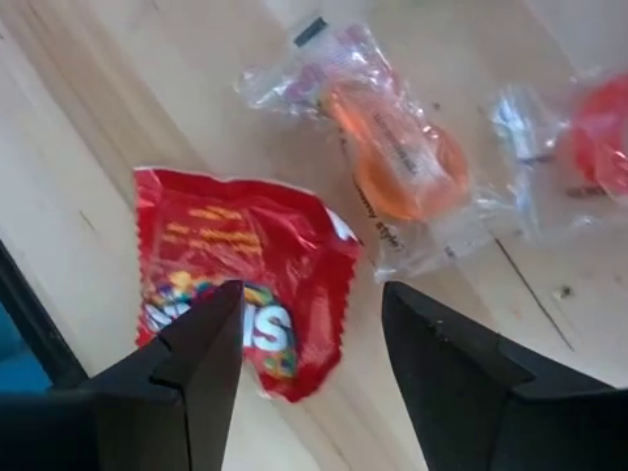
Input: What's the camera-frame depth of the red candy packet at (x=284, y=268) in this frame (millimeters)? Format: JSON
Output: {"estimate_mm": 112}
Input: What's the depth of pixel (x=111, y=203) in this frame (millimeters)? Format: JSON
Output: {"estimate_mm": 144}
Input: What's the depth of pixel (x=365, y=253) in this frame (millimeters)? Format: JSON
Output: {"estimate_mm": 118}
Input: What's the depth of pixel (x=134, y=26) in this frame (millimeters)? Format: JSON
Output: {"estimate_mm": 128}
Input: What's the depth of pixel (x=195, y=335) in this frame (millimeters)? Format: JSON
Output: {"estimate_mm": 73}
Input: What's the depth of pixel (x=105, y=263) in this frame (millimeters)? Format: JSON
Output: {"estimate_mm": 150}
